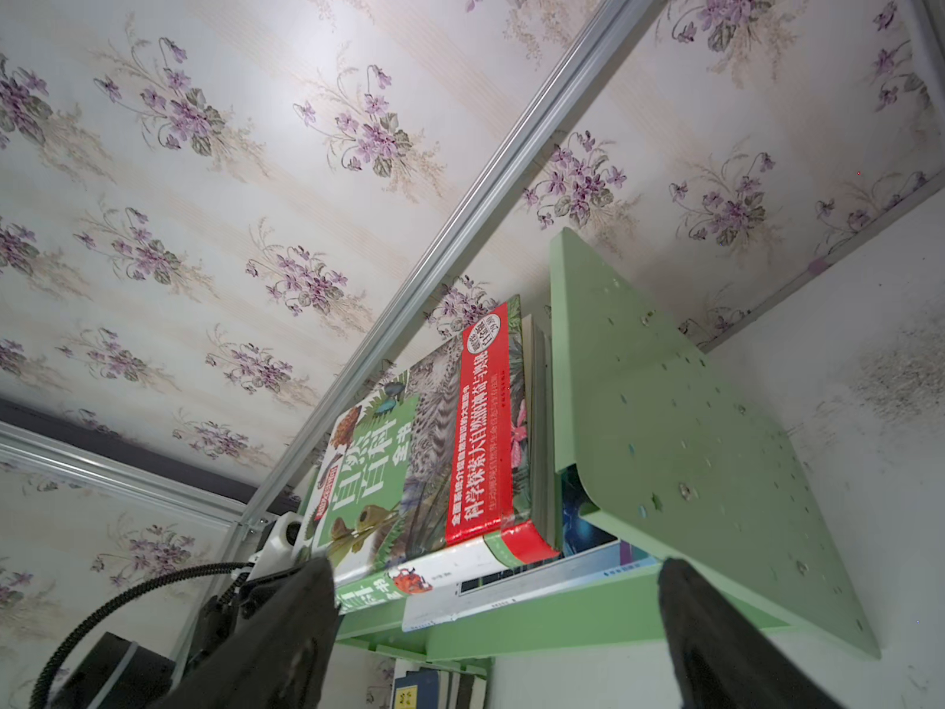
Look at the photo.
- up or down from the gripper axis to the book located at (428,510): down
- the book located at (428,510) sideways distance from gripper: left 4.0 cm
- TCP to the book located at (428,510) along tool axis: 12.2 cm
